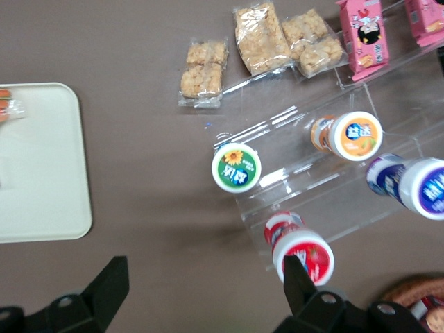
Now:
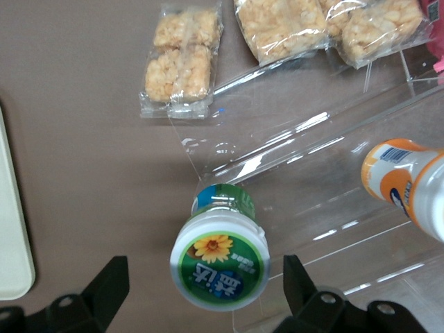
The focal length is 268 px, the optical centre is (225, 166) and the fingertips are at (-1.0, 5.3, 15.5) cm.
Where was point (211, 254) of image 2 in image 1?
[232, 160]
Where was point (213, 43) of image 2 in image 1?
[223, 62]
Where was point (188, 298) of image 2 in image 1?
[220, 184]
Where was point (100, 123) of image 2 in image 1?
[146, 112]
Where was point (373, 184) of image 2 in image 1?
[316, 140]
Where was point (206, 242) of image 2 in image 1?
[230, 154]
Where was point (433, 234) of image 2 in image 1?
[337, 153]
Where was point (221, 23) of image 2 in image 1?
[227, 50]
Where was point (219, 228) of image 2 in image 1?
[236, 147]
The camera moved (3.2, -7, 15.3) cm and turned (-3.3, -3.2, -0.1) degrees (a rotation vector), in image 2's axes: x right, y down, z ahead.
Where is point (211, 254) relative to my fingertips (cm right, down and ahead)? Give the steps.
Match in image 1: (232, 160)
Lens distortion: small
Corrected for the turn = (232, 160) rotated by (3.3, 3.2, 0.1) degrees = (247, 144)
Parallax in y = 144 - 254 = -110 px
Pixels from centre = 144 - 166 = -22 px
Depth = (focal length · move down - pixels from centre · move ahead) / parallax = (268 · (-7) - (-22) · 15.3) / (-110) = (-1876 - (-336.6)) / (-110) = -1539.4 / (-110) = 14.0 cm
Right of the camera = (x - centre x) · depth / focal length = (211 - 225) · 14.0 / 268 = -0.7 cm
Down from the camera = (y - centre y) · depth / focal length = (254 - 166) · 14.0 / 268 = 4.6 cm
From the fingertips = (right, down, depth) - fingertips = (-0.7, 4.6, 14.0) - (-1.0, 5.3, 15.5) = (0.3, -0.7, -1.5) cm
Between the fingers? yes
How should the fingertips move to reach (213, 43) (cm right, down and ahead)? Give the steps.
Match in image 1: (223, 62)
Lens distortion: small
Corrected for the turn = (223, 62) rotated by (3.3, 3.2, 0.1) degrees = (238, 44)
Parallax in x = 238 - 213 = 25 px
Pixels from centre = 238 - 225 = 13 px
Depth = (focal length · move right - pixels from centre · move ahead) / parallax = (268 · 3.2 - 13 · 15.3) / 25 = (857.6 - 198.9) / 25 = 658.7 / 25 = 26.3 cm
Right of the camera ≈ -1.2 cm
Down from the camera ≈ -12.3 cm
From the fingertips = (right, down, depth) - fingertips = (-1.2, -12.3, 26.3) - (-1.0, 5.3, 15.5) = (-0.2, -17.6, 10.8) cm
Between the fingers? no
